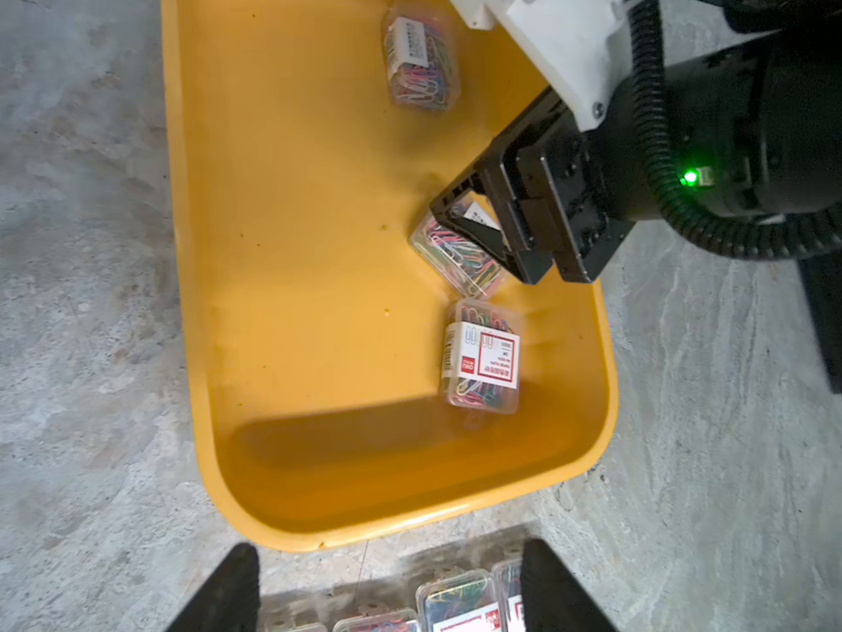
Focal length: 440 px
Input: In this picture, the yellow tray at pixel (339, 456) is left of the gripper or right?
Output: left
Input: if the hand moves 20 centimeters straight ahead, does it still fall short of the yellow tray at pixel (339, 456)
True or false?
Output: false
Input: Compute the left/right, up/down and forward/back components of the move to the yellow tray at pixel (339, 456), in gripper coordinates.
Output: 3.1 centimeters to the left, 11.3 centimeters down, 14.4 centimeters forward
